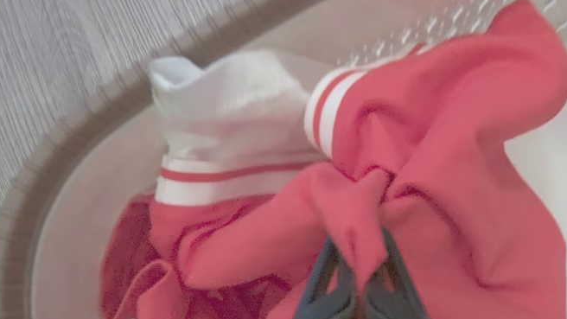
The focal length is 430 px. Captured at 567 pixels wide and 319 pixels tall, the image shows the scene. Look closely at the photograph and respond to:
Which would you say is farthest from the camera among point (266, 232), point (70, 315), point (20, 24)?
point (20, 24)

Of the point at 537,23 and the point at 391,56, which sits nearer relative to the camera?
the point at 537,23

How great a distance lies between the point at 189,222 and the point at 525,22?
5.78 inches

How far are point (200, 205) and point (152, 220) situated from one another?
0.067 ft

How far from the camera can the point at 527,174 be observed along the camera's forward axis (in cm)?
20.8

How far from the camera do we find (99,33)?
339 mm

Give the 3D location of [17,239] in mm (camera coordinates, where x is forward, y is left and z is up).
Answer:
(145, 81, -25)

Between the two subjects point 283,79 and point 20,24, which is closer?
point 283,79

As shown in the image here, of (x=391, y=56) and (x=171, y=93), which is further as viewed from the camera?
(x=391, y=56)

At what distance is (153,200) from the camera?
16.7cm

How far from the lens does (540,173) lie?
20.7 cm

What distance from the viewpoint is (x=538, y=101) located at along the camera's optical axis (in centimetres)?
12.6

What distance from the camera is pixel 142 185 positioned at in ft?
0.55

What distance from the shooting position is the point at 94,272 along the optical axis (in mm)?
168

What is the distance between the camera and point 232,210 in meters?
0.16

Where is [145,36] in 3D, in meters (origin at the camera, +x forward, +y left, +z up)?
(0.331, 0.096, 0.087)

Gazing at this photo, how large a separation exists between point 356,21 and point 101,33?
245 mm

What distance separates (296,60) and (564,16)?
5.62 inches

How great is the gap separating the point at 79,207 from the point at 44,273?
0.94 inches

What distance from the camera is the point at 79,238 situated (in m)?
0.16

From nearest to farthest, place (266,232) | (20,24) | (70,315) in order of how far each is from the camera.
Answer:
(266,232), (70,315), (20,24)

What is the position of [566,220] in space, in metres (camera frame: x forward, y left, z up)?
(0.202, -0.152, -0.033)

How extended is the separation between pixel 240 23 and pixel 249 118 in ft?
0.10
